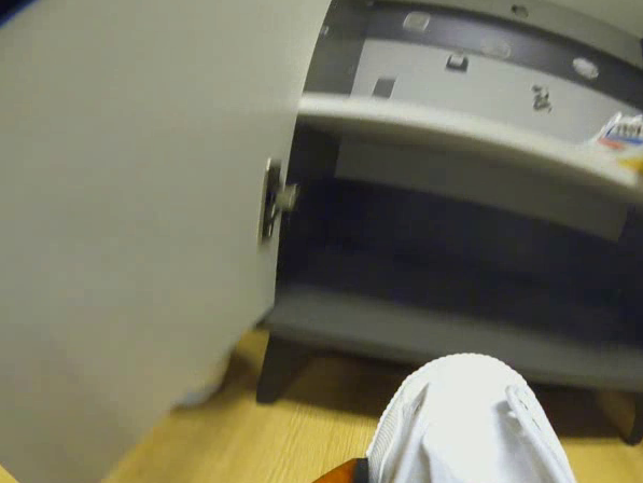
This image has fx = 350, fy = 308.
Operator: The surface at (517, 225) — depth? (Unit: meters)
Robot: 0.454
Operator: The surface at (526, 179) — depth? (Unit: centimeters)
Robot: 43.5
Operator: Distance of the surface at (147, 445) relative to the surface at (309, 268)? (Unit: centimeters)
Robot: 27.9
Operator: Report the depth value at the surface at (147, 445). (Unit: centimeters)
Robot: 24.1
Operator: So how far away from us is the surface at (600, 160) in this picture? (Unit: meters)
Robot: 0.189
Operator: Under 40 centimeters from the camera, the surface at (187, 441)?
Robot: Yes.
